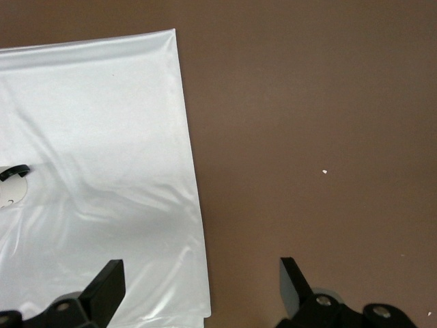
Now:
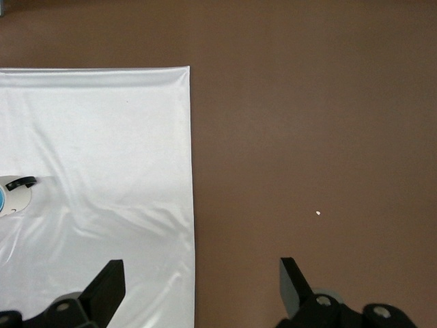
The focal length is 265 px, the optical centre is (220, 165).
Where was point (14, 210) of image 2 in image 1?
[12, 201]
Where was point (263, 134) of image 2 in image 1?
[260, 95]
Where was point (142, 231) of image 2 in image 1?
[146, 209]
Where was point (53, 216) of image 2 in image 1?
[53, 204]
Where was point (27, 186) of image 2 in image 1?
[21, 176]
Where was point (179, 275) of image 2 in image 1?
[189, 248]
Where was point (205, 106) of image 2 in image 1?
[197, 71]
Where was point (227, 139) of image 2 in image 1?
[223, 104]
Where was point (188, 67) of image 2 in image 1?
[173, 30]
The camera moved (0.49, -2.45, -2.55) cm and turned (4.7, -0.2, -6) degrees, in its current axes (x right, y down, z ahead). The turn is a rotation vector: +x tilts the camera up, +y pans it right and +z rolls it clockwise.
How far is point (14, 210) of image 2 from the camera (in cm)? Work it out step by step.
Match in image 1: (12, 201)
Lens distortion: small
Without the rotation = (12, 201) rotated by (-4.7, 0.2, 6) degrees = (7, 201)
Shift in y = 201 - 210 = -9 px, too small to triangulate
Depth ~ 58.3 cm
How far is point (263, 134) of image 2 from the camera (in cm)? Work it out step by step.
Match in image 1: (260, 95)
Lens distortion: small
Without the rotation = (260, 95) rotated by (-4.7, 0.2, 6) degrees = (266, 122)
Shift in y = 122 - 134 = -12 px
Pixels from centre = 122 - 165 = -43 px
Depth = (focal length * move down - pixels from centre * move ahead) / shift = (265 * (-2.45) - (-43) * (-2.55)) / (-12) = (-649.25 - 109.65) / (-12) = -758.9 / (-12) = 63.2 cm
